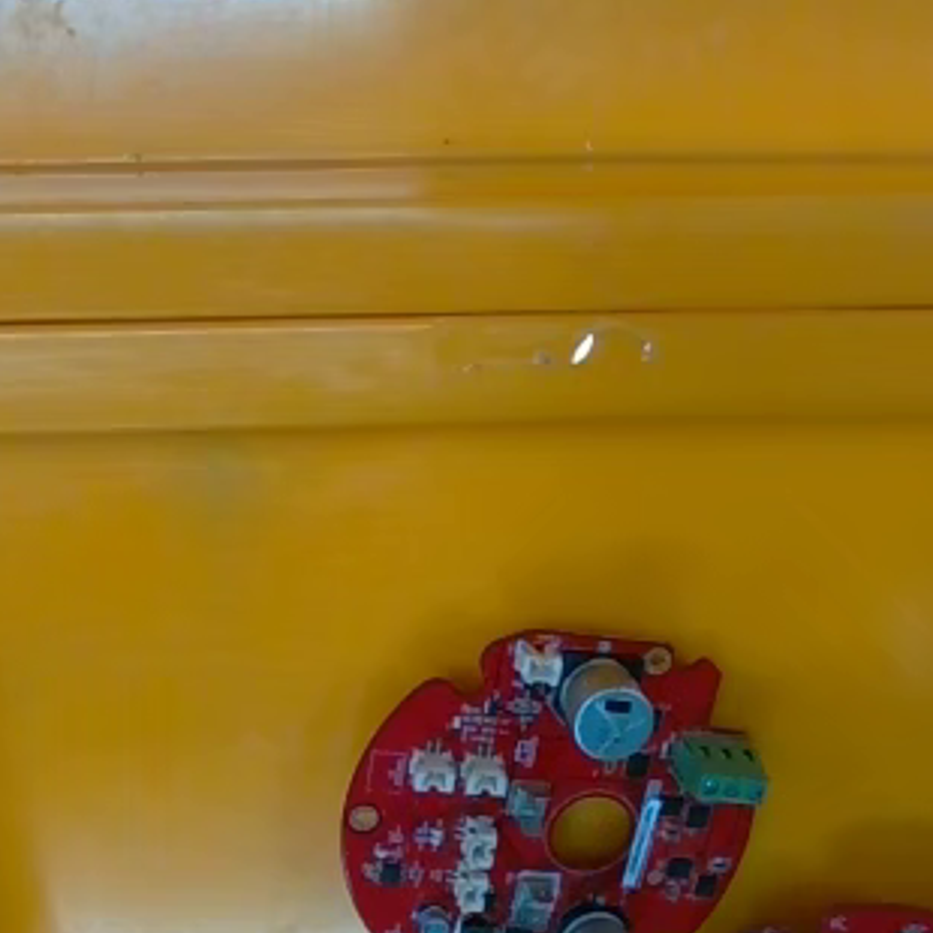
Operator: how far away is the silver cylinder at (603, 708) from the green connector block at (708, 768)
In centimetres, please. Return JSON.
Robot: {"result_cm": 3.1}
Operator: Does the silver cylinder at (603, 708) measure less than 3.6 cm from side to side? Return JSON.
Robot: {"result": true}
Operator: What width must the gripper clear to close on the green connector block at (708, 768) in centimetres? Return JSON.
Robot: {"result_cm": 1.9}
